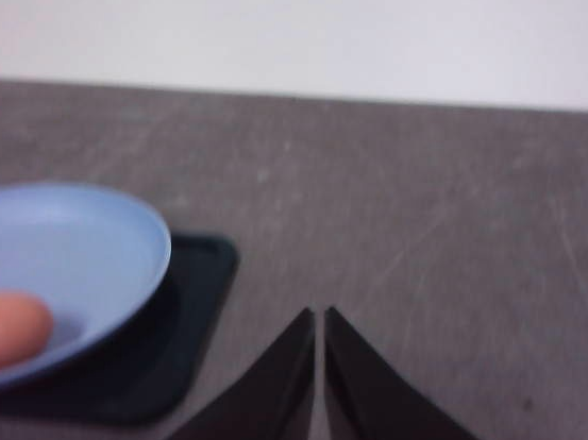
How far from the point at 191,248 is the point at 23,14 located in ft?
1.83

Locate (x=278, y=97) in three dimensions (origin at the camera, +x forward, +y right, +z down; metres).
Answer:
(0.716, -0.024, -0.184)

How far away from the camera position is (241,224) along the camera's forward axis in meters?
0.41

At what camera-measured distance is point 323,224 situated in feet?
1.35

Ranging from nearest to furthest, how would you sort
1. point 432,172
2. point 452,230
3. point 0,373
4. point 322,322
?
point 322,322 < point 0,373 < point 452,230 < point 432,172

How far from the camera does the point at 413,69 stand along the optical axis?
0.69 m

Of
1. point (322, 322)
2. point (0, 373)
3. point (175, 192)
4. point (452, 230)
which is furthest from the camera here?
point (175, 192)

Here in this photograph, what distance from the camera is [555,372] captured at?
279mm

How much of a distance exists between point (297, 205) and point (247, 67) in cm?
35.4

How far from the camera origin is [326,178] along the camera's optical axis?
1.601ft

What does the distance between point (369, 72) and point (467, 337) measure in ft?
1.61

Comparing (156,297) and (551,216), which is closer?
(156,297)

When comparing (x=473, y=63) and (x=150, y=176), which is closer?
(x=150, y=176)

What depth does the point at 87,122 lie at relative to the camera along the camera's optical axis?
600mm

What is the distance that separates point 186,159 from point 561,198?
383 millimetres

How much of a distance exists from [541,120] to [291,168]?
39.0 cm

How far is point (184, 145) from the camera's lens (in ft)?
1.80

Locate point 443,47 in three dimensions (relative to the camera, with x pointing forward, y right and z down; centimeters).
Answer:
(66.9, 21.3, -24.5)

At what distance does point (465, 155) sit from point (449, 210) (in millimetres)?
139

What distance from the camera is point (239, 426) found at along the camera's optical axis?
0.236 ft

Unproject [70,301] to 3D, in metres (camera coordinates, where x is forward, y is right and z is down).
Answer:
(0.315, -0.141, 0.051)

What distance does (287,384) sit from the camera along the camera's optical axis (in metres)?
0.08

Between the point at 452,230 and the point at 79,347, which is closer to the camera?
the point at 79,347
